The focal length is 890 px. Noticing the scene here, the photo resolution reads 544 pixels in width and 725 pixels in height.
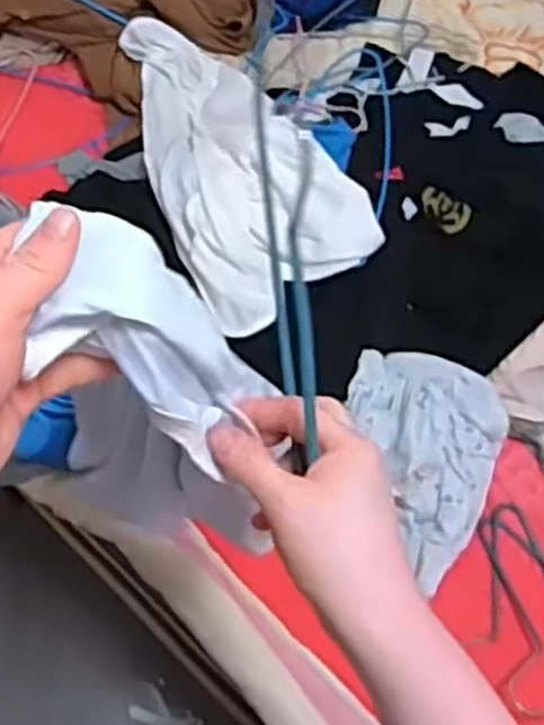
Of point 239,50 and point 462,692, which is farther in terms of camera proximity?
point 239,50

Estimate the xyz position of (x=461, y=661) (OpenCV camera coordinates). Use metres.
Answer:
(0.079, 0.125, 0.403)

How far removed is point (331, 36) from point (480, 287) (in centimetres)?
45.6

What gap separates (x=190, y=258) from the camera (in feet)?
3.236

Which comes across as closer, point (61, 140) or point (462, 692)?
point (462, 692)

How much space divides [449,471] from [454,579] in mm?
115

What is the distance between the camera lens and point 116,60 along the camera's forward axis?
115.9 centimetres

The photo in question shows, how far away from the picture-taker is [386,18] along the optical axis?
1.321 meters

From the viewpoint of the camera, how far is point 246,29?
120.7cm

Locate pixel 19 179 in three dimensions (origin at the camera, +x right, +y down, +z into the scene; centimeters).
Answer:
(-33.4, -24.4, 113.8)

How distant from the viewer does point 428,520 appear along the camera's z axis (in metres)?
1.017

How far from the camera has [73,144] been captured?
3.829 feet

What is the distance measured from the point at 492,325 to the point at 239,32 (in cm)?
52.3

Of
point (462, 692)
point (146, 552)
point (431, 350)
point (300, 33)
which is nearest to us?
point (462, 692)

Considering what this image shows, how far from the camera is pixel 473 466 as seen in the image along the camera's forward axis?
1046 millimetres

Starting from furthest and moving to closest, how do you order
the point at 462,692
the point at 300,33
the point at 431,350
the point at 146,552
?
the point at 300,33
the point at 431,350
the point at 146,552
the point at 462,692

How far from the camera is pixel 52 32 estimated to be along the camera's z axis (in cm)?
116.1

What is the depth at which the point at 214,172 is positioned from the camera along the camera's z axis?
1023 millimetres

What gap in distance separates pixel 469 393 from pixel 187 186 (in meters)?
0.407

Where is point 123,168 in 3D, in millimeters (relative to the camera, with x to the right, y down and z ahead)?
(-193, -253, 1124)

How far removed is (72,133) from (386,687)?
3.106 ft

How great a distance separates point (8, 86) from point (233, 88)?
325 millimetres
